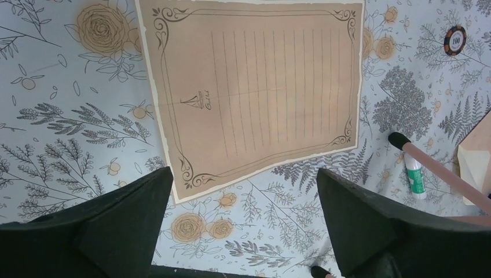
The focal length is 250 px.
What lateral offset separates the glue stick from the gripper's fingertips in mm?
It comes to 250 mm to the right.
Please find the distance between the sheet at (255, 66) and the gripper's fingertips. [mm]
The gap is 152 mm.
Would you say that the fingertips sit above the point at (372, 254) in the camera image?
Yes.
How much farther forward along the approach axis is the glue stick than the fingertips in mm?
The glue stick: 127 mm.
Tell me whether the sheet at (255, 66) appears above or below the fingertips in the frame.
In the frame, the sheet at (255, 66) is above the fingertips.
